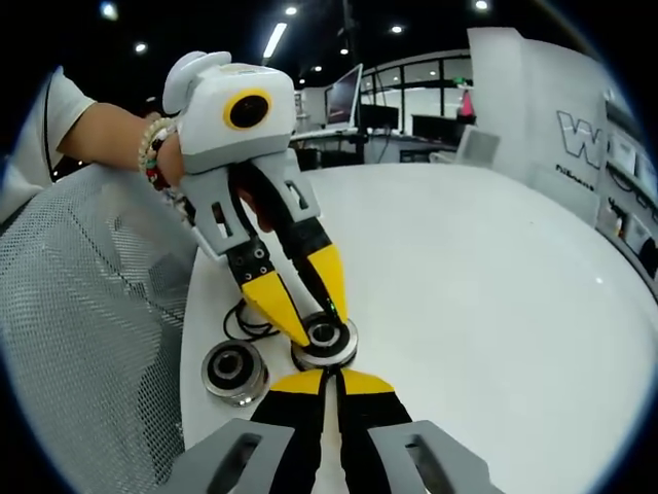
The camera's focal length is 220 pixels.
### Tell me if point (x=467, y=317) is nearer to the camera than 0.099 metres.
Nope.

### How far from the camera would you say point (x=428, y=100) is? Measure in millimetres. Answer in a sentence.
In camera coordinates, point (x=428, y=100) has a depth of 2412 millimetres.

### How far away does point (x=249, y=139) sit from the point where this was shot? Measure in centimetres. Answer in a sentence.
The range from the camera to point (x=249, y=139) is 10.5 centimetres.

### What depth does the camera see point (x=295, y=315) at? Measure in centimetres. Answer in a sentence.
Point (x=295, y=315) appears at a camera distance of 11.5 centimetres.

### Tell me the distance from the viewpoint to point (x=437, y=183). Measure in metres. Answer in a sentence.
From where the picture was taken, point (x=437, y=183) is about 0.475 metres away.

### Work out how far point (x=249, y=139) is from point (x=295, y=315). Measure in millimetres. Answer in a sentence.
The direct distance between point (x=249, y=139) and point (x=295, y=315) works out to 104 millimetres.

